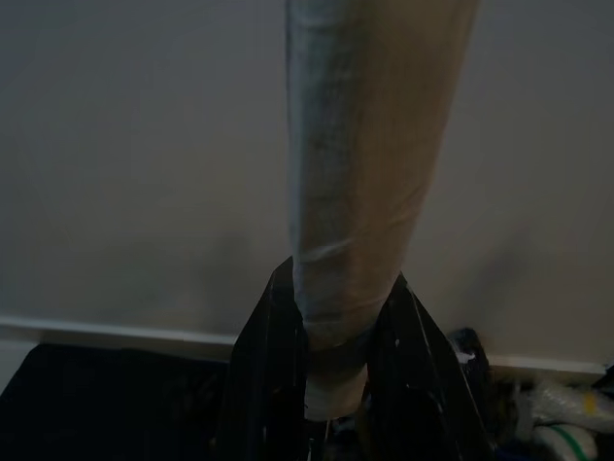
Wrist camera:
**Question:** Please report the distance between the lens and pixel x=333, y=230.
**Answer:** 59 millimetres

**Question:** Pixel x=340, y=91 and pixel x=387, y=232: distance?
**Answer:** 22 millimetres

**Question:** depth from camera for pixel x=348, y=363
**Answer:** 81 millimetres

